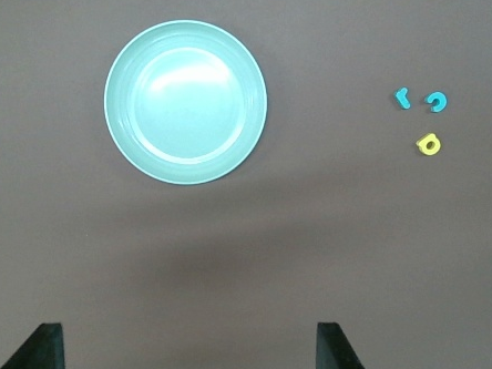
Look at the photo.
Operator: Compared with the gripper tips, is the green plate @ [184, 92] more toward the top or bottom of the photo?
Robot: Top.
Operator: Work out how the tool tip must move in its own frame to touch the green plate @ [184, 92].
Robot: Left: 3.3 cm, up: 12.6 cm and forward: 38.4 cm.
